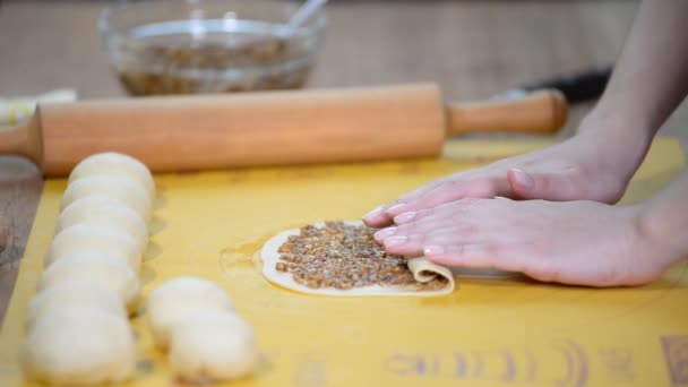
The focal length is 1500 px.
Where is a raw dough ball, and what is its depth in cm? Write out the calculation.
Position in the image: (94, 273)
Edges: (49, 266), (138, 282)
Size in pixels = sqrt((138 - 49)^2 + (282 - 266)^2) = 90 px
Physical size: about 4.9 cm
Depth = focal length * physical size / size in pixels = 1500 * 4.9 / 90 = 81.7 cm
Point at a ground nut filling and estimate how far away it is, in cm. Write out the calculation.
Position in the image: (345, 260)
Edges: (280, 247), (447, 281)
Size in pixels = sqrt((447 - 280)^2 + (281 - 247)^2) = 170 px
Physical size: about 10.2 cm
Depth = focal length * physical size / size in pixels = 1500 * 10.2 / 170 = 90.0 cm
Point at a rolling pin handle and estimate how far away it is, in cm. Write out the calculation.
Position in the image: (510, 114)
Edges: (447, 120), (566, 110)
Size in pixels = sqrt((566 - 447)^2 + (120 - 110)^2) = 119 px
Physical size: about 8.9 cm
Depth = focal length * physical size / size in pixels = 1500 * 8.9 / 119 = 112.2 cm
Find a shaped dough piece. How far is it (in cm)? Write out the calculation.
Position in the image: (398, 291)
Edges: (263, 261), (453, 286)
Size in pixels = sqrt((453 - 263)^2 + (286 - 261)^2) = 192 px
Physical size: about 11.2 cm
Depth = focal length * physical size / size in pixels = 1500 * 11.2 / 192 = 87.5 cm
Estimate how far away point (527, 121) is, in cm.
112.0
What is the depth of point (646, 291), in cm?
86.9
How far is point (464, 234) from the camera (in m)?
0.864
